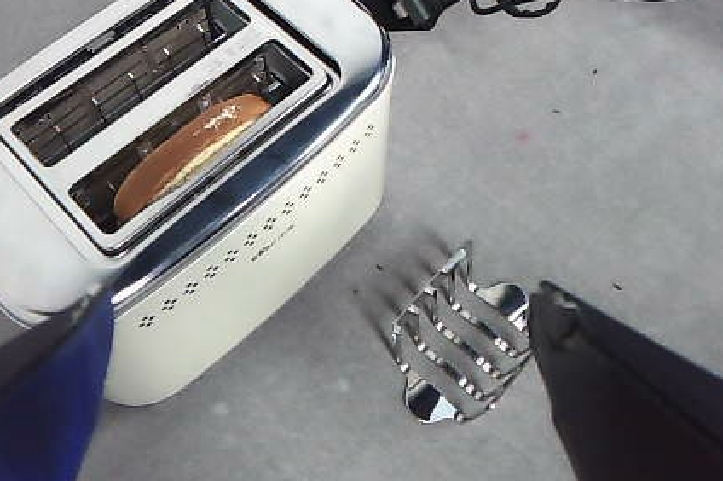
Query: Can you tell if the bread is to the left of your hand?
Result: Yes
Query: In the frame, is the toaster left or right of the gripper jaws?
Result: left
